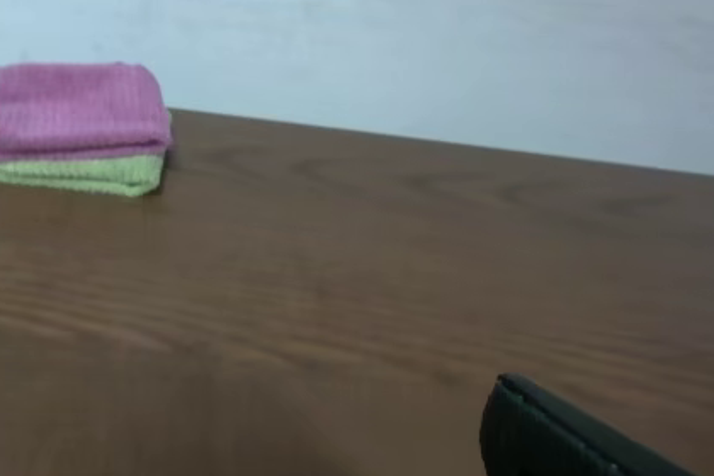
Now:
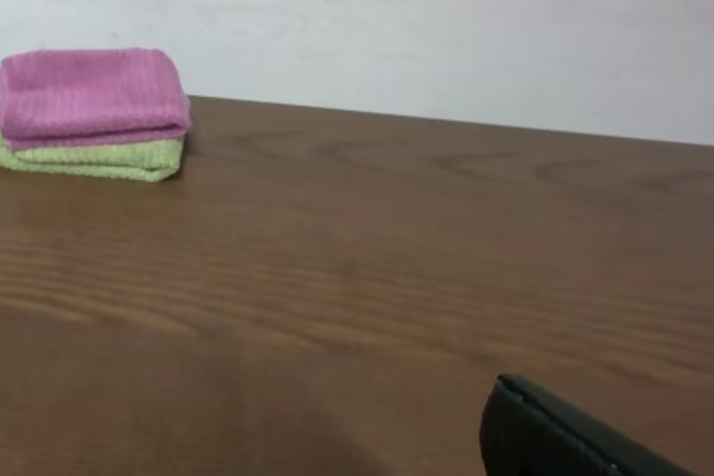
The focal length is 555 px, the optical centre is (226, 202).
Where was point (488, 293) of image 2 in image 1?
[456, 312]
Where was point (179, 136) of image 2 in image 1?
[159, 152]
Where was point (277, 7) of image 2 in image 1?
[260, 24]
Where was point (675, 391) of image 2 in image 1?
[627, 410]
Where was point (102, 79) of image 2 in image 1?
[85, 93]
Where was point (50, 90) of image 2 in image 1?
[33, 104]
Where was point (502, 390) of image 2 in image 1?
on the gripper
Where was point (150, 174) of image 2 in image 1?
[130, 189]
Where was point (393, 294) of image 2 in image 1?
[364, 313]
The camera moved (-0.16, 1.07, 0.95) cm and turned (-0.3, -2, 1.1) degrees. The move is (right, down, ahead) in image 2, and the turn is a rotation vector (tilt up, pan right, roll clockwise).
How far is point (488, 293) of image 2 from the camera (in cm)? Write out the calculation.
Match in image 1: (456, 312)
Lens distortion: small
Without the rotation = (456, 312) rotated by (0.3, 2, -1.1) degrees = (481, 306)
Disparity in y = 306 - 293 = 13 px
Pixels from centre = 306 - 202 = 104 px
Depth = (focal length * move down - pixels from centre * move ahead) / disparity = (555 * 1.07 - 104 * 0.95) / 13 = (593.85 - 98.8) / 13 = 495.05 / 13 = 38.1 cm
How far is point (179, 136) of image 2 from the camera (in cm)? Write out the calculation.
Match in image 1: (159, 152)
Lens distortion: small
Without the rotation = (159, 152) rotated by (0.3, 2, -1.1) degrees = (178, 150)
Disparity in y = 150 - 136 = 14 px
Pixels from centre = 150 - 202 = -52 px
Depth = (focal length * move down - pixels from centre * move ahead) / disparity = (555 * 1.07 - (-52) * 0.95) / 14 = (593.85 - (-49.4)) / 14 = 643.25 / 14 = 45.9 cm
